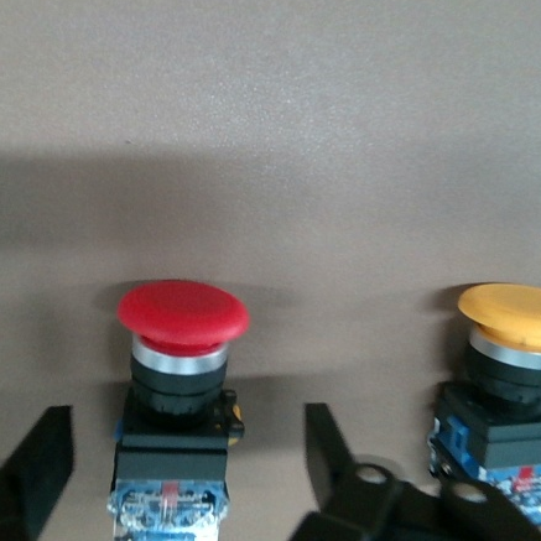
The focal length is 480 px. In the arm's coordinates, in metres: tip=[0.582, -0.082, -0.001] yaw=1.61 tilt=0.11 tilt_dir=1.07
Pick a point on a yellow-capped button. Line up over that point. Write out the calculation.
Yellow-capped button: at (520, 317)
Spot straight below the gripper: (187, 420)
Offset right in the image ≈ 0.101 m
Offset up in the image ≈ 0.040 m
Image right, in the arm's axes = (cos(yaw), sin(yaw)) = (cos(1.61), sin(1.61)) = (-0.039, 0.999)
Image up, in the arm's axes = (-sin(yaw), cos(yaw)) = (-0.999, -0.039)
Move = offset right * image right + offset up * image up = 0.101 * (-0.039, 0.999) + 0.040 * (-0.999, -0.039) = (-0.044, 0.099) m
New position = tip + move = (0.582, -0.082) + (-0.044, 0.099) = (0.538, 0.017) m
Distance to move = sqrt((-0.044)^2 + 0.099^2) = 0.108 m
Lined up to begin with (within 0.02 m)? 0.108 >= 0.02, so no
